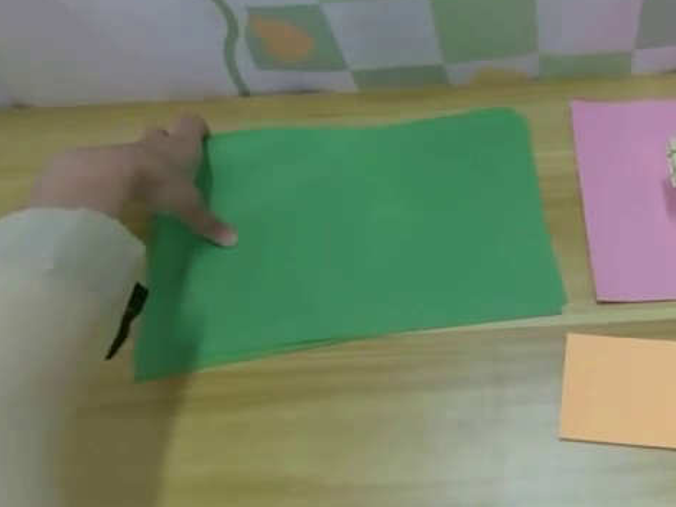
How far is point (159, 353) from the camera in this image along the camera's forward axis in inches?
20.95

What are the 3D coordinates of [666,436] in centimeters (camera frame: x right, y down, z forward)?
(19.8, 12.8, 40.3)

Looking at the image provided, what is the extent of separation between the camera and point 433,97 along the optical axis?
0.631 meters

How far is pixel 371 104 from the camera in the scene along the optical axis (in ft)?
2.156

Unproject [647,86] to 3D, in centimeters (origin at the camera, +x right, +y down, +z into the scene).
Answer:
(27.1, -16.4, 56.3)

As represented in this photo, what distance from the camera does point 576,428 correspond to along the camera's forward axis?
16.65 inches

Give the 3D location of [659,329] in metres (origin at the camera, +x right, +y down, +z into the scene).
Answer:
(0.214, 0.060, 0.439)

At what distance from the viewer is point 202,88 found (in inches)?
26.34

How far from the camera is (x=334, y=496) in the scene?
44.9 centimetres

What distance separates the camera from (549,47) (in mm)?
563

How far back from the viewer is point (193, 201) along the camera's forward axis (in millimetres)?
544

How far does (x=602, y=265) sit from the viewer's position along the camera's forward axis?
47.9 centimetres
